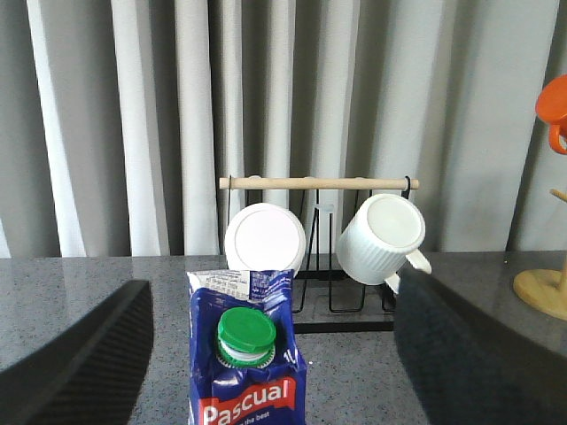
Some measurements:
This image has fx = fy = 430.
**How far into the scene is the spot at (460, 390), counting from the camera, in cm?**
It's about 8.1 cm away.

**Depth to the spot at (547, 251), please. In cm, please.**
The depth is 76.6 cm.

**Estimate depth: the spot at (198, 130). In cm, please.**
It's 62.0 cm away.

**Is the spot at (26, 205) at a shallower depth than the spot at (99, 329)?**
no

